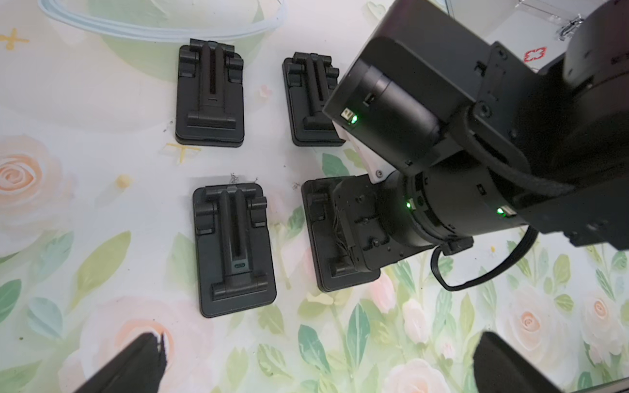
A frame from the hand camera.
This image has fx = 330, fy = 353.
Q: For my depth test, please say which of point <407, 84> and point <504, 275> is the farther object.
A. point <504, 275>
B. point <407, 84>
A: A
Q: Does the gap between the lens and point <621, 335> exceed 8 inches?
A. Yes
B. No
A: A
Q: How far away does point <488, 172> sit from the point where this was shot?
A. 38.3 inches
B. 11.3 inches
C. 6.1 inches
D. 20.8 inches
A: C
